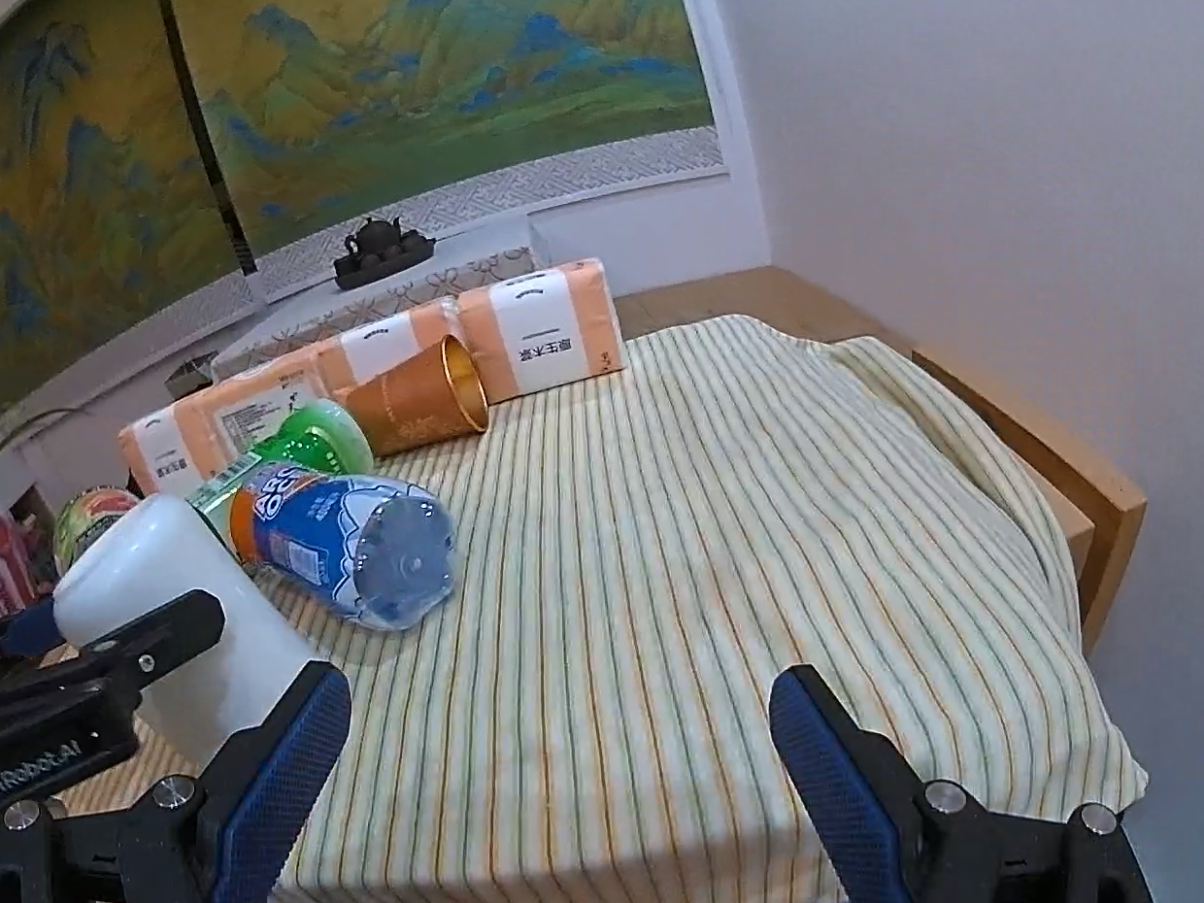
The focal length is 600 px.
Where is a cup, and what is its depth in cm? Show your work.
Location: (427, 399)
Opposite edges: (397, 366), (437, 441)
Apparent size = √((437 − 397)² + (441 − 366)²) = 85 px
Real size ≈ 5.9 cm
Depth = focal length × real size ÷ apparent size = 600 × 5.9 ÷ 85 = 41.6 cm
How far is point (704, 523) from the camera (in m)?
0.273
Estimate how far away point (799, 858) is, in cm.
15.3
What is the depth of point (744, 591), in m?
0.227
